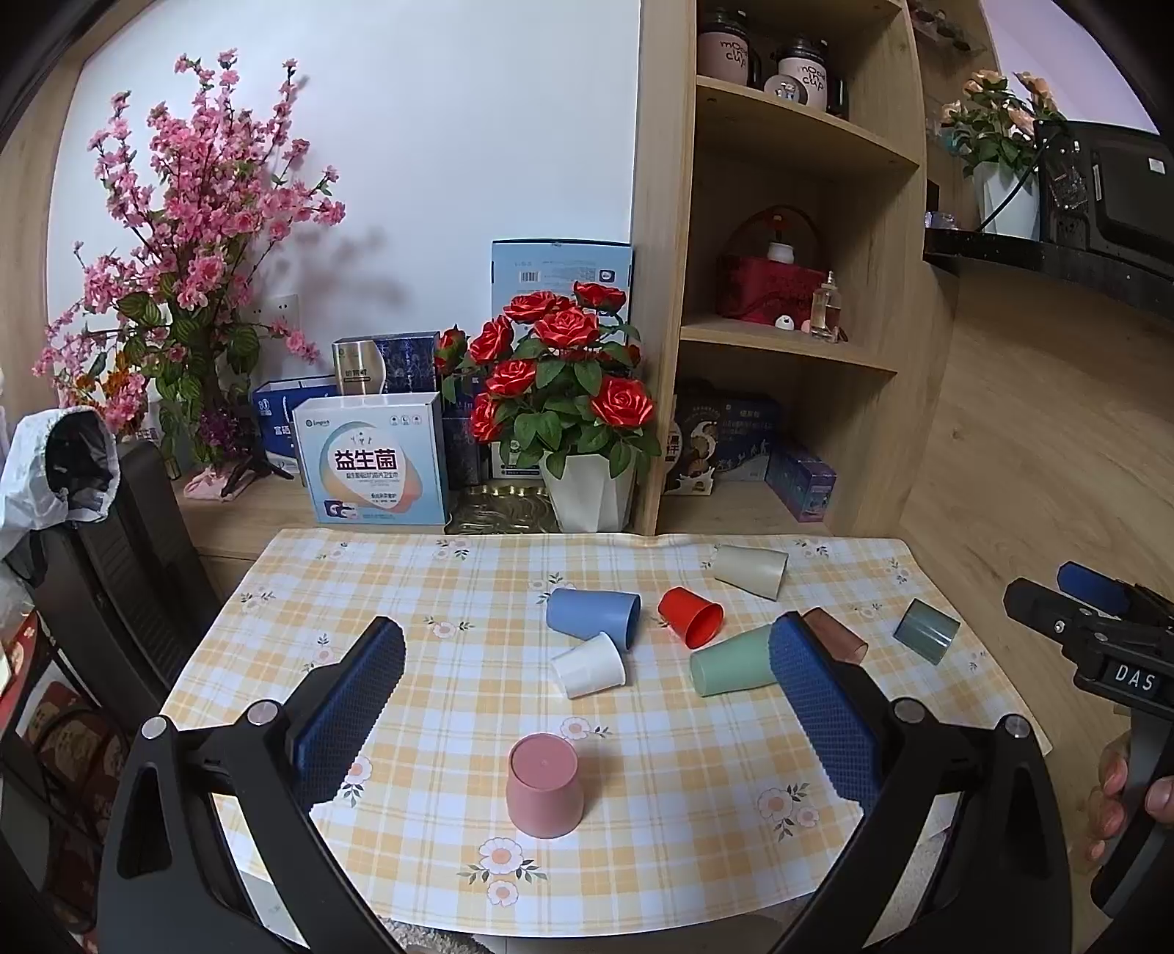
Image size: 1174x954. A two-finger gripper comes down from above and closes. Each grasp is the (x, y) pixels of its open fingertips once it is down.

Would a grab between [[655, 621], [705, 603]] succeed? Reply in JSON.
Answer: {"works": true}

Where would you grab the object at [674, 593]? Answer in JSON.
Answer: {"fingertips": [[655, 600], [707, 630]]}

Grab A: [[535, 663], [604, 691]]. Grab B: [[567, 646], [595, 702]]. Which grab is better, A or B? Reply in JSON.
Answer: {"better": "B", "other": "slips"}

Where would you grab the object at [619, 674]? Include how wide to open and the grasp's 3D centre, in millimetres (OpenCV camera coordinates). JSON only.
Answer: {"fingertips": [[567, 644], [617, 696]], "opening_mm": 90, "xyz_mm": [8, 196, 459]}

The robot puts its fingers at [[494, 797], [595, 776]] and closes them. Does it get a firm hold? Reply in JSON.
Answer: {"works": true}

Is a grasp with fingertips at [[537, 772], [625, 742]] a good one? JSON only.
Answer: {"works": false, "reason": "finger_hits_object"}

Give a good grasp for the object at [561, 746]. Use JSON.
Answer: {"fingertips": [[495, 783], [592, 780]]}

